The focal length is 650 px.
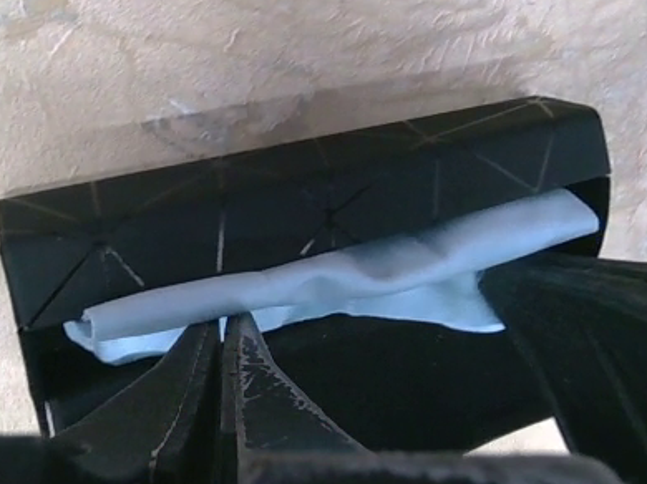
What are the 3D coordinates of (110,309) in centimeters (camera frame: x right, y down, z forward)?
(-4.4, 1.4, 13.1)

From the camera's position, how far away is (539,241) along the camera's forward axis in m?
0.175

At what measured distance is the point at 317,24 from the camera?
165 mm

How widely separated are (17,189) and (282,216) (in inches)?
2.49

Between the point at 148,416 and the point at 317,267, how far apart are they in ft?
0.239

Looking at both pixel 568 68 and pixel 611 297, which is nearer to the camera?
pixel 611 297

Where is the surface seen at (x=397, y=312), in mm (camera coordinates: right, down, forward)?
(21, 20, 193)

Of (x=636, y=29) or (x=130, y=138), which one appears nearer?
(x=130, y=138)

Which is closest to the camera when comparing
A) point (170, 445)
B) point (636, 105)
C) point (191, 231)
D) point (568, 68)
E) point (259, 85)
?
point (170, 445)

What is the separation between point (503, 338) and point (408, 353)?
31 millimetres

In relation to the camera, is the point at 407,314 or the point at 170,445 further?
the point at 407,314

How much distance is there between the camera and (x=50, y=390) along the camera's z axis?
147 mm

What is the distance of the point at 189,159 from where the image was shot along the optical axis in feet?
0.535

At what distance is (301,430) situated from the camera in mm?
81

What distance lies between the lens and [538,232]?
175 millimetres

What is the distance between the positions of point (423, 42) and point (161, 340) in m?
0.108

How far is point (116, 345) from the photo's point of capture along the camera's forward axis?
0.473 feet

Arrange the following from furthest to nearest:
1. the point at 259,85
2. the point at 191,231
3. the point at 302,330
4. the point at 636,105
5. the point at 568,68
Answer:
the point at 636,105, the point at 568,68, the point at 302,330, the point at 259,85, the point at 191,231

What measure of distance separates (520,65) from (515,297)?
0.072 m

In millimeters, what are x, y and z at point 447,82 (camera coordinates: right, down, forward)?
(36, -47, 191)

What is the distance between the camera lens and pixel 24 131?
0.464ft

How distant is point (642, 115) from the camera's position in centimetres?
23.5

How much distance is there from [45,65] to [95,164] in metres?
0.026
